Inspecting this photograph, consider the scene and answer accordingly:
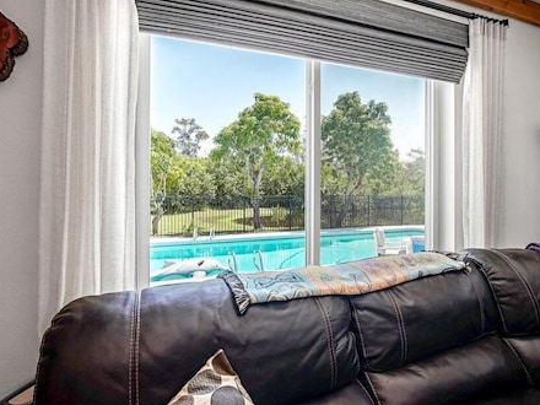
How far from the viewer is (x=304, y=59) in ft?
6.69

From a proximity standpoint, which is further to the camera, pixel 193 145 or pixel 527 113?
pixel 527 113

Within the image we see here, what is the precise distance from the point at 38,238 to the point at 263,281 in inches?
38.6

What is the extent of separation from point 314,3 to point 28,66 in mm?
1422

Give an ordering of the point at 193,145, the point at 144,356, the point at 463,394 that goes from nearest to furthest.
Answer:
the point at 144,356
the point at 463,394
the point at 193,145

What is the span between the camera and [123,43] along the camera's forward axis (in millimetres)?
1543

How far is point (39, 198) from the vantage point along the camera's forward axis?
1505 millimetres

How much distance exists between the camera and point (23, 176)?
59.6 inches

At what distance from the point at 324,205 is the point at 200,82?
1032mm

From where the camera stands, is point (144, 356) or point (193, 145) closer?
point (144, 356)

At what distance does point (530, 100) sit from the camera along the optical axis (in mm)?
2602

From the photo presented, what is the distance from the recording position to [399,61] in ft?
7.05

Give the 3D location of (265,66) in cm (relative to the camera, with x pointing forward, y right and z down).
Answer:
(204, -2, -81)

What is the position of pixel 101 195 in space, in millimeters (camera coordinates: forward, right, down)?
(1535, -717, -32)

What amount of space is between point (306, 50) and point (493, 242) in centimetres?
185

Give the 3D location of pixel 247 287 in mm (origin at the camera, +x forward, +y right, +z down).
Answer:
(1196, -73, 287)

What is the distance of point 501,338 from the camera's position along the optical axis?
1518 millimetres

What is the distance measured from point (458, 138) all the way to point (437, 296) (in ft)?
4.86

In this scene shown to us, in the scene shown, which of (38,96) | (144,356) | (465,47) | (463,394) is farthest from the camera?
(465,47)

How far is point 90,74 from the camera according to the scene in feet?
4.92

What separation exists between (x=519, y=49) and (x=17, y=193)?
336cm

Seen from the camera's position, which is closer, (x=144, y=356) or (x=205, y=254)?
(x=144, y=356)

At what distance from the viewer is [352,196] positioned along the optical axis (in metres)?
2.27
